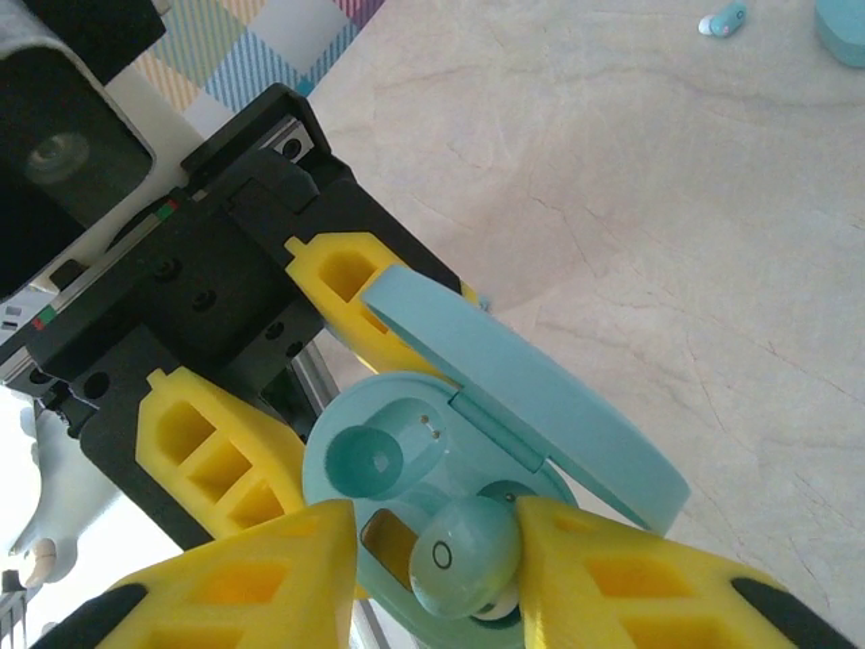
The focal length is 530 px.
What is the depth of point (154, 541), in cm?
55.1
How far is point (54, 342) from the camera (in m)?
0.11
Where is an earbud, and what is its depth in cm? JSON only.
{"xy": [462, 552], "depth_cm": 8.0}
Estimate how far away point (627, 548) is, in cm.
7.1
